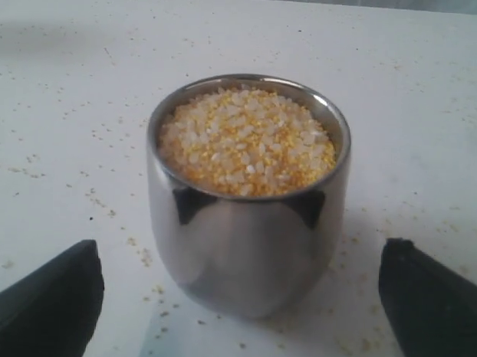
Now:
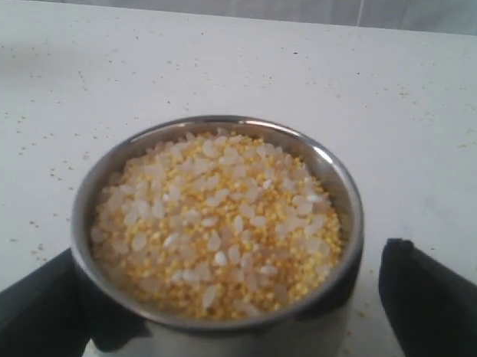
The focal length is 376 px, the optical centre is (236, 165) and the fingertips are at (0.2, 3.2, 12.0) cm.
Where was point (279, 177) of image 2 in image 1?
[290, 118]
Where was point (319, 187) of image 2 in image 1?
[320, 126]
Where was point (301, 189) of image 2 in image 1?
[306, 127]
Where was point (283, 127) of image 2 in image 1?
[292, 82]
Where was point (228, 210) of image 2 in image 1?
[254, 139]
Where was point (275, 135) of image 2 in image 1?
[286, 90]
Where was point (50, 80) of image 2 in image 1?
[80, 56]
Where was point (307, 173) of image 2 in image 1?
[311, 117]
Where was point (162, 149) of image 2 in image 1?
[201, 98]
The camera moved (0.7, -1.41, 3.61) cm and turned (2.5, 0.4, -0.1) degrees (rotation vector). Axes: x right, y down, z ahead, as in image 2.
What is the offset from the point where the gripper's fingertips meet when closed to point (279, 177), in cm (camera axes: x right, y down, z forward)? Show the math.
Match in image 1: (290, 118)
Lens distortion: small
Without the rotation = (290, 118) rotated by (-2.5, -0.4, 0.1) degrees = (287, 135)
Disparity in y = 135 - 177 = -42 px
Pixels from centre = 135 - 165 = -30 px
Depth = (focal length * move down - pixels from centre * move ahead) / disparity = (376 * (-1.41) - (-30) * 3.61) / (-42) = (-530.16 - (-108.3)) / (-42) = -421.86 / (-42) = 10.0 cm
Right of the camera = (x - centre x) * depth / focal length = (279 - 236) * 10.0 / 376 = 1.1 cm
Down from the camera = (y - centre y) * depth / focal length = (177 - 165) * 10.0 / 376 = 0.3 cm
From the fingertips = (right, down, depth) - fingertips = (1.1, 0.3, 10.0) - (0.2, 3.2, 12.0) = (0.9, -2.9, -2.0) cm
Would closing now pinch that exact spot? no
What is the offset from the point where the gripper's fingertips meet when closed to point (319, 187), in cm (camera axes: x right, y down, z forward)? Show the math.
Match in image 1: (320, 126)
Lens distortion: small
Without the rotation = (320, 126) rotated by (-2.5, -0.4, 0.1) degrees = (317, 143)
Disparity in y = 143 - 187 = -44 px
Pixels from centre = 143 - 165 = -22 px
Depth = (focal length * move down - pixels from centre * move ahead) / disparity = (376 * (-1.41) - (-22) * 3.61) / (-44) = (-530.16 - (-79.42)) / (-44) = -450.74 / (-44) = 10.2 cm
Right of the camera = (x - centre x) * depth / focal length = (319 - 236) * 10.2 / 376 = 2.3 cm
Down from the camera = (y - centre y) * depth / focal length = (187 - 165) * 10.2 / 376 = 0.6 cm
From the fingertips = (right, down, depth) - fingertips = (2.3, 0.6, 10.2) - (0.2, 3.2, 12.0) = (2.1, -2.6, -1.8) cm
Would closing now pinch that exact spot? no
